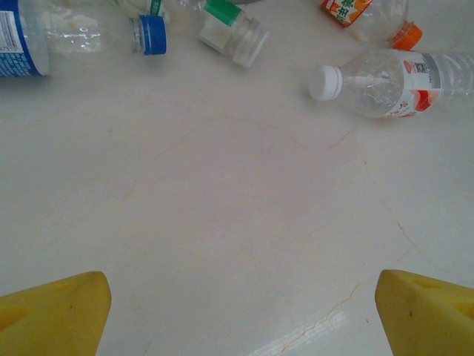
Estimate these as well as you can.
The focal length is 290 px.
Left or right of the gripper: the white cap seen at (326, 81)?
right

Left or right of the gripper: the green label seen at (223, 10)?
left

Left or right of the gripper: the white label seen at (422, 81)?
right

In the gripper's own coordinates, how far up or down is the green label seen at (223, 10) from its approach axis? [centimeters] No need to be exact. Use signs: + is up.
9

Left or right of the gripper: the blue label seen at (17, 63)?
left

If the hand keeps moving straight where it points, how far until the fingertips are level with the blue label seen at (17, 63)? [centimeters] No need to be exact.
14

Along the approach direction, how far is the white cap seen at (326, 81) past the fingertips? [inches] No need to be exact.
8

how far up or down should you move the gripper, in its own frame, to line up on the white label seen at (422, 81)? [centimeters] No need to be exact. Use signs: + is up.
4

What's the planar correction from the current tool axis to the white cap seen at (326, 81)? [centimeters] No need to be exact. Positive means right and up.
8, 4

